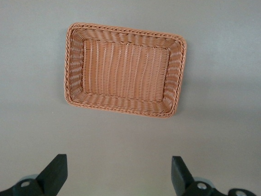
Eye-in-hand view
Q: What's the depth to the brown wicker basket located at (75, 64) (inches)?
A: About 21.6 in.
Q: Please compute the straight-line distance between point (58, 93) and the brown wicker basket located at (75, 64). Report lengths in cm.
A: About 12.8 cm.
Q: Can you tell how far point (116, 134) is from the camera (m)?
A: About 0.621 m.
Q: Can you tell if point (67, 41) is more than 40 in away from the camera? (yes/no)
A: No.
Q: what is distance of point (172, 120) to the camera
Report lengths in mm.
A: About 603 mm.
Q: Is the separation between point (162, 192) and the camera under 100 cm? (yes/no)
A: Yes.
